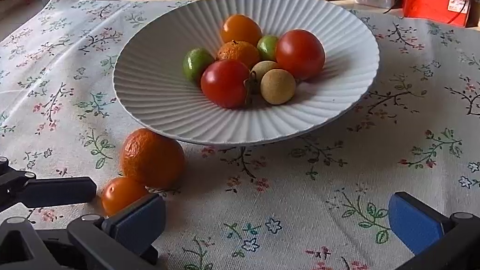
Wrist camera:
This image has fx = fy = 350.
Give me the depth of the red tomato at (299, 54). Answer in metres. Answer in JSON. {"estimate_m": 0.247}
Measure the width of the red tomato at (299, 54) from the image. Answer in metres. Answer in JSON. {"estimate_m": 0.039}
How far from the camera would you say the white ribbed bowl is? Answer in metres. Answer in JSON. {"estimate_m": 0.252}
